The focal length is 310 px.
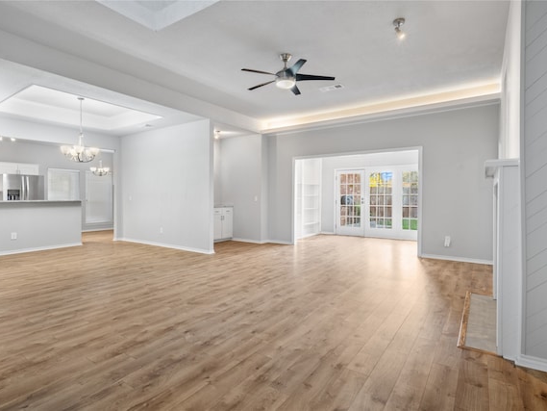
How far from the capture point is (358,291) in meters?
3.79

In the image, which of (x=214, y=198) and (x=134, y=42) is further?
(x=214, y=198)

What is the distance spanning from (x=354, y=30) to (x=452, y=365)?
3388mm

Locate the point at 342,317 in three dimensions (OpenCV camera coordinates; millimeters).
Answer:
(661, 1066, 2976)

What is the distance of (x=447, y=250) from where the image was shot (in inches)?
223

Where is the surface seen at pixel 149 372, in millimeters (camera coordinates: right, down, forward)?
(-811, 1086, 2027)

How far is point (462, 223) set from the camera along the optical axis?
18.1 ft

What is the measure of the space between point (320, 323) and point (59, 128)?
7.63 m

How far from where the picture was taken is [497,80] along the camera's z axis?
16.5 feet

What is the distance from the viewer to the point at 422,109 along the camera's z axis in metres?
5.69

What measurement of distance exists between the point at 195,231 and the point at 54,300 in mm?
3248

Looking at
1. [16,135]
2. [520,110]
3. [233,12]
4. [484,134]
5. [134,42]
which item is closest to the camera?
[520,110]

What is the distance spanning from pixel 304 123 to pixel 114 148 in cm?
501

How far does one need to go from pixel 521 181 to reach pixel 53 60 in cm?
500

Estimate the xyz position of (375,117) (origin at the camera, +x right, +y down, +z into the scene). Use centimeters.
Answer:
(203, -175, 623)

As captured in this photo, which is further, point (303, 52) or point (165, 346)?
point (303, 52)

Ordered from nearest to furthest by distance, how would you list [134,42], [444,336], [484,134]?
[444,336] < [134,42] < [484,134]

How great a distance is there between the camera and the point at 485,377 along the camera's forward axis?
198 cm

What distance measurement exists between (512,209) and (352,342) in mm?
1516

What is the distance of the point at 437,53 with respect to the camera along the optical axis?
410 centimetres

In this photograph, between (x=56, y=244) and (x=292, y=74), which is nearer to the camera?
(x=292, y=74)

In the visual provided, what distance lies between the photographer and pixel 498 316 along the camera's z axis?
2.25 m

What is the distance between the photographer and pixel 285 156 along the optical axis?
25.0 feet
